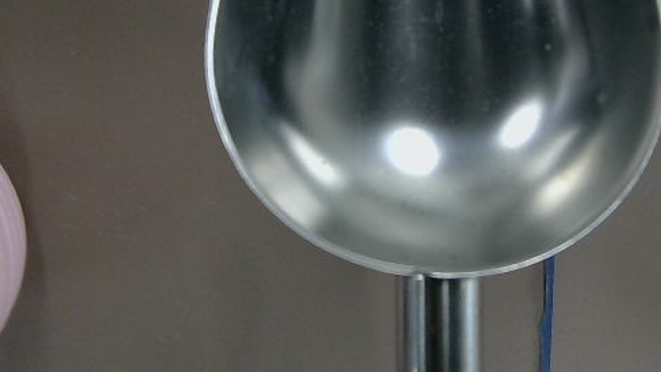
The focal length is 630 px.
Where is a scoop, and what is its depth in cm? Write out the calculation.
Location: (439, 40)
Opposite edges: (223, 139), (656, 139)
Apparent size = 656 − 223 = 433 px
Real size ≈ 9.3 cm
Distance = focal length × real size / apparent size = 630 × 9.3 / 433 = 13.5 cm
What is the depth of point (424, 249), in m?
0.122
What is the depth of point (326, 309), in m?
0.428
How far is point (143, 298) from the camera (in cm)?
42.3
